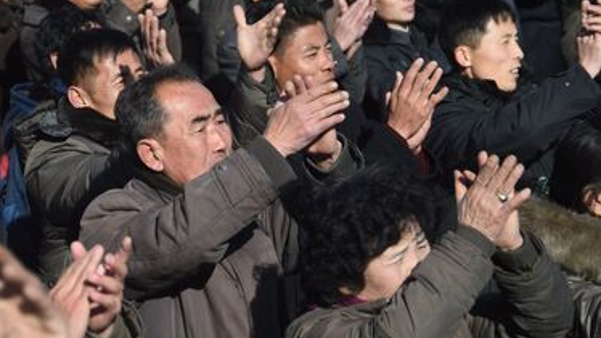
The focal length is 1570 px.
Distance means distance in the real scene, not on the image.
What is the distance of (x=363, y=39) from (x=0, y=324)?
5.96m

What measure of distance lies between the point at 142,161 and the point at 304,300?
71 centimetres

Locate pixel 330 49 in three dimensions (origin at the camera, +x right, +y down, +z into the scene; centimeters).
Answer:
(13, -53, 704)

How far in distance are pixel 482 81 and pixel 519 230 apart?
7.36 ft

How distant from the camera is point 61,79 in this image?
6.67 m

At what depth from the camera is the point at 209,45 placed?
9.70 meters

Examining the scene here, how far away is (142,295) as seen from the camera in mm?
4782

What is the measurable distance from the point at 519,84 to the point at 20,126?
231 cm

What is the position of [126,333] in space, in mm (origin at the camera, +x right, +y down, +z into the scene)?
(-485, 459, 4357)

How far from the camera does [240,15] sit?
6.53 meters

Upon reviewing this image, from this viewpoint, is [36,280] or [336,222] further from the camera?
[336,222]

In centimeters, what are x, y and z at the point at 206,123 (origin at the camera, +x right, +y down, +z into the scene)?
(-31, -15, 512)

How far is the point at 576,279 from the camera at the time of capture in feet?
16.8

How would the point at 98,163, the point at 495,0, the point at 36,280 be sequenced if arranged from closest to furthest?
the point at 36,280
the point at 98,163
the point at 495,0

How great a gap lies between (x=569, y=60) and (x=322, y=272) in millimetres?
4999

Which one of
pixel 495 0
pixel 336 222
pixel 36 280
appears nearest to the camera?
pixel 36 280

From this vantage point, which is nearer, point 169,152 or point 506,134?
point 169,152

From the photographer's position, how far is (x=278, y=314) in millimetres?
5024

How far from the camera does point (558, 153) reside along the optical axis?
5614mm

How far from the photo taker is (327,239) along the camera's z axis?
4.53 m

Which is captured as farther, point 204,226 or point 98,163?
point 98,163

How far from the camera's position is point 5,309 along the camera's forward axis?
272 cm

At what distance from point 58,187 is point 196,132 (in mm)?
1009
